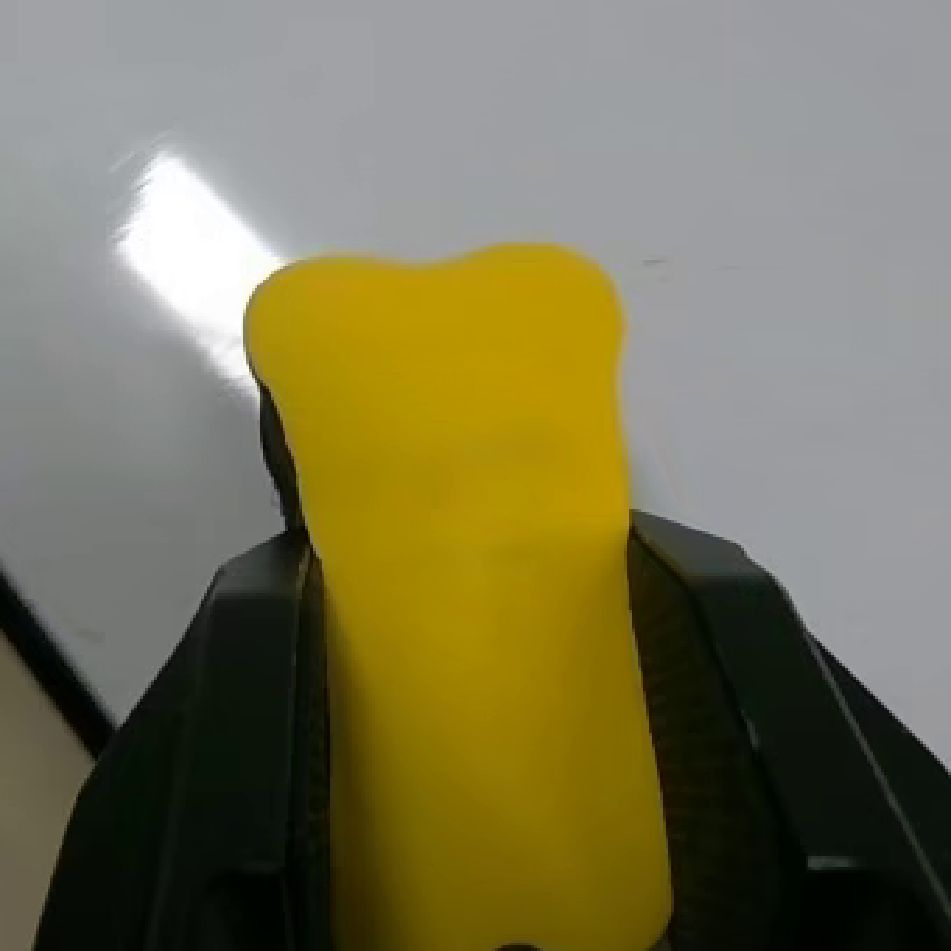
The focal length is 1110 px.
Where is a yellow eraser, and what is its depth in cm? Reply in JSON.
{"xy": [460, 605], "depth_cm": 9.2}
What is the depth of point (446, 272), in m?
0.11
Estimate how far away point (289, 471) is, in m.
0.10
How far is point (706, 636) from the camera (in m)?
0.08
